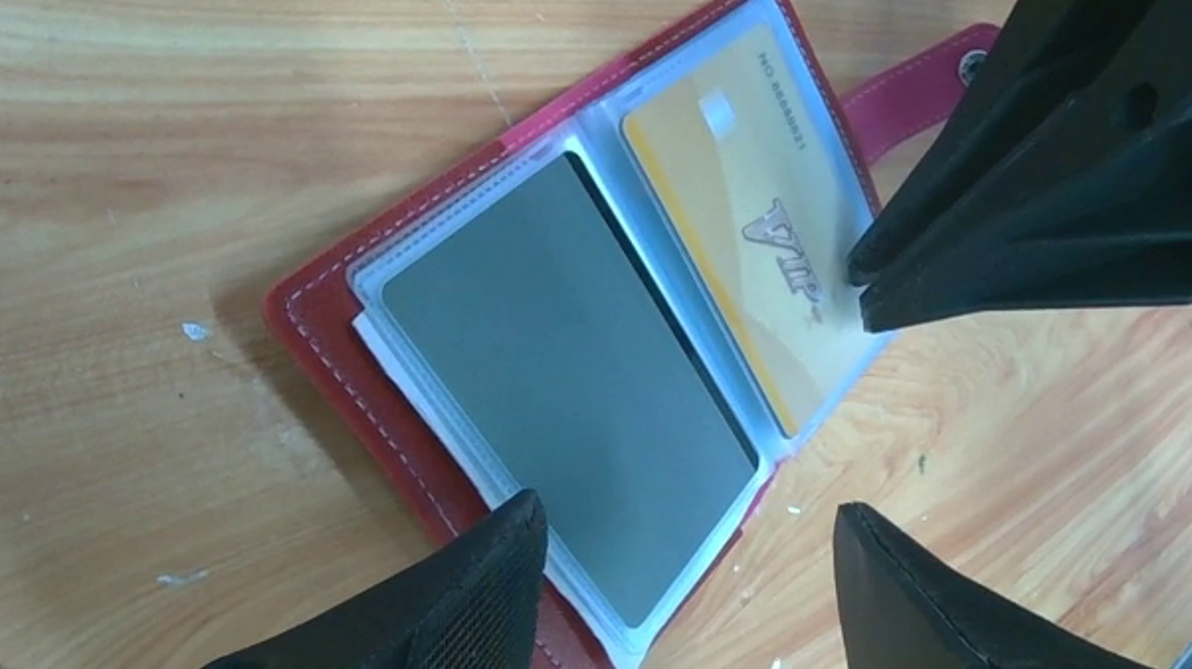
(1) In comparison with the grey card seen at (x=531, y=319), is the gold card seen at (x=759, y=200) positioned left or right in the photo?
[A] right
[B] left
Solution: A
(2) Take the gold card seen at (x=759, y=200) as the reference point: in the frame, is the grey card seen at (x=531, y=319) up or down from it?
[A] up
[B] down
Solution: B
